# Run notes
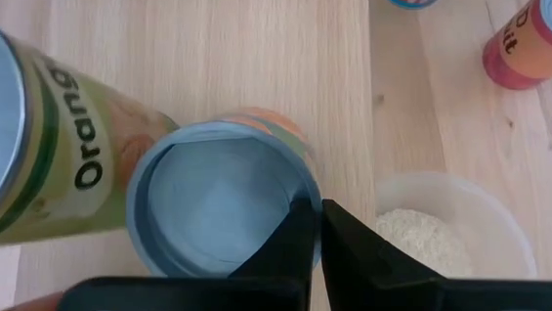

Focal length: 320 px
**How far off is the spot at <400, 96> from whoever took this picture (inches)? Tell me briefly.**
12.1 inches from the camera.

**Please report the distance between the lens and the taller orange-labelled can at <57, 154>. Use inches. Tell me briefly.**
Maybe 3.7 inches.

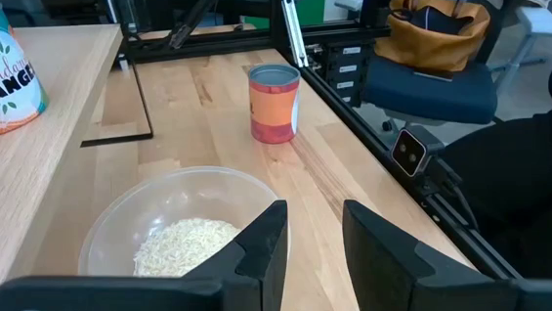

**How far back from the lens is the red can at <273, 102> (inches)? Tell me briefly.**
Looks like 16.9 inches.

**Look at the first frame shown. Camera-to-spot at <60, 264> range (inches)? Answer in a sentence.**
The depth is 7.0 inches.

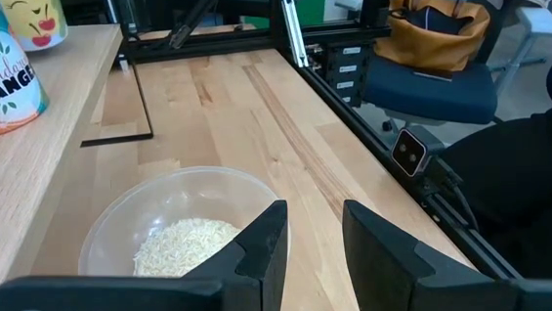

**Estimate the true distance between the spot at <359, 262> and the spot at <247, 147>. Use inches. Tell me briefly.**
Around 16.2 inches.

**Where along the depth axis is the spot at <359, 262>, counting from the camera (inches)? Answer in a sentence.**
The spot at <359, 262> sits about 3.4 inches away.

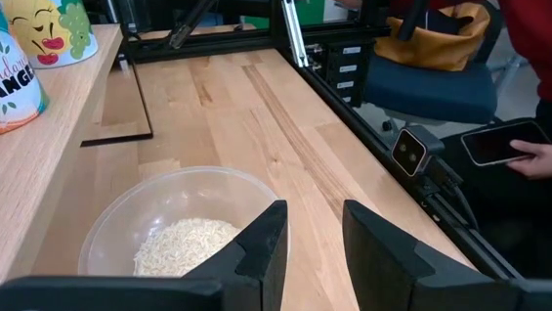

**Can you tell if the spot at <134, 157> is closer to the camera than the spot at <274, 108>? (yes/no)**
yes

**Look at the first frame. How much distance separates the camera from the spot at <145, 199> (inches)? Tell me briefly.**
4.6 inches, roughly.

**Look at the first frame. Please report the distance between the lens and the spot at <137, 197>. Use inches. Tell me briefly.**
Depth: 4.4 inches.

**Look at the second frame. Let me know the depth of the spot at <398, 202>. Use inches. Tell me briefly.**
Close to 15.0 inches.

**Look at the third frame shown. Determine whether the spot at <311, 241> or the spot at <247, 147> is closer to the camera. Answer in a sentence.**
It looks like the spot at <311, 241> is nearer.

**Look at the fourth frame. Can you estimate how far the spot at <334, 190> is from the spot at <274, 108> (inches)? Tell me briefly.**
Close to 8.1 inches.

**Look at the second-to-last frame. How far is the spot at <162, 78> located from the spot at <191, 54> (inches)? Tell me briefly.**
roughly 4.1 inches

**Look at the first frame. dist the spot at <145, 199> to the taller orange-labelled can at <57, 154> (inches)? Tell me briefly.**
Around 1.3 inches.

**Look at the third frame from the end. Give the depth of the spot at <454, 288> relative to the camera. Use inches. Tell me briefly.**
Somewhere near 1.8 inches.

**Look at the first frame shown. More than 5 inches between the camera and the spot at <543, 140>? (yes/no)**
yes

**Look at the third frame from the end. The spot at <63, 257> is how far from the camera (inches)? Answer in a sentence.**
Its depth is about 12.6 inches.

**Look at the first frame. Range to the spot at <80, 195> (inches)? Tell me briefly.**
4.3 inches.

